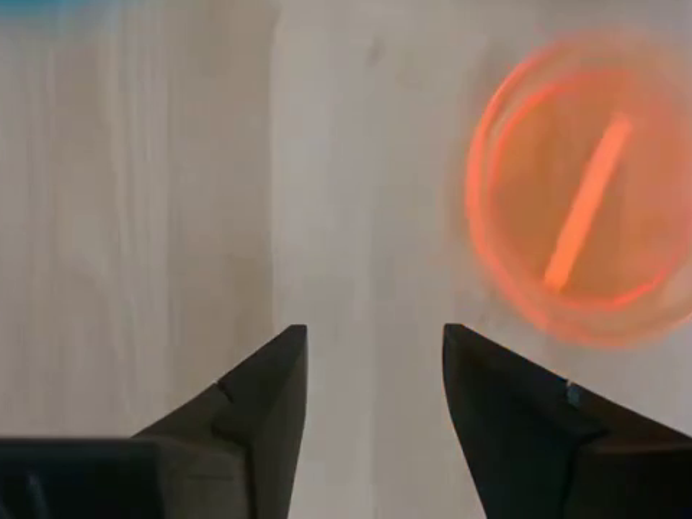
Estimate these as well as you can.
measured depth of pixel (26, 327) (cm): 19.1
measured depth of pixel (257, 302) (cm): 21.1
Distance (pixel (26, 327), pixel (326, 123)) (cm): 16.0
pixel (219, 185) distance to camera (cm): 20.8
